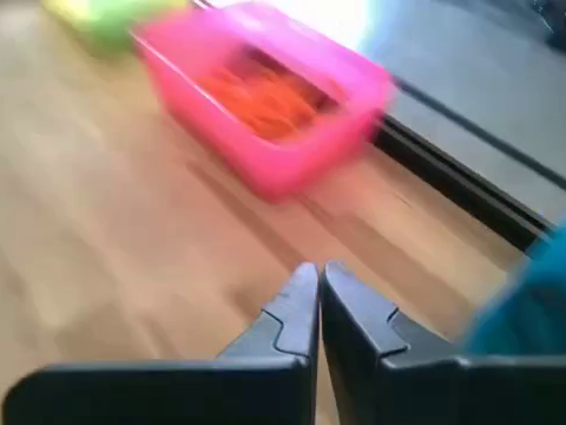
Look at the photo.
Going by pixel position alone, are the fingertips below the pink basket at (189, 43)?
yes

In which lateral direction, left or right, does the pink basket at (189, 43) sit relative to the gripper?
left

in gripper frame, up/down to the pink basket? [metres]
up by 0.079

